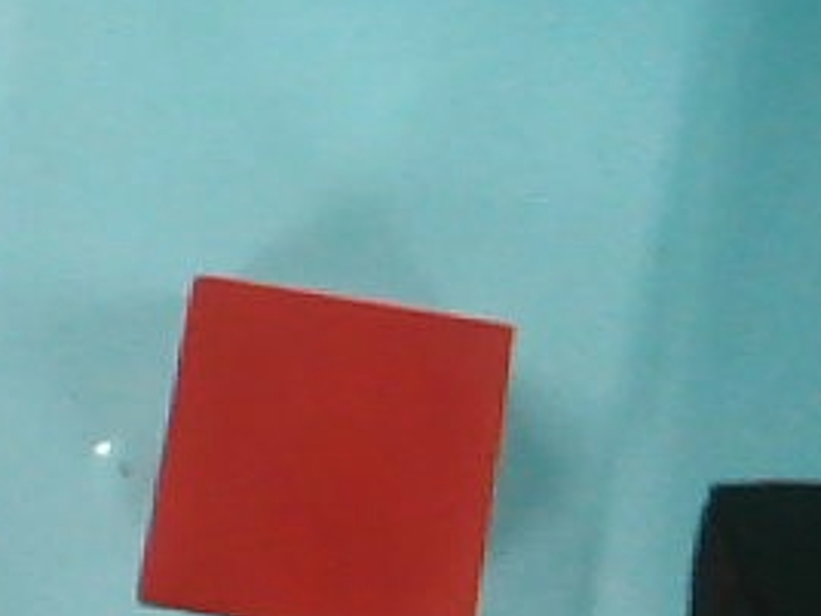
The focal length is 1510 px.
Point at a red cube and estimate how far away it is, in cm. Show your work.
Position in the image: (329, 464)
Edge pixels: (165, 437), (495, 492)
Apparent span = √((495 - 165)² + (492 - 437)²) = 335 px
True span ≈ 3.5 cm
Depth = focal length × true span / apparent span = 1510 × 3.5 / 335 = 15.8 cm
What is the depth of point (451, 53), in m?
0.203
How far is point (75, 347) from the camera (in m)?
0.195
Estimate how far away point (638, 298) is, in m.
0.200
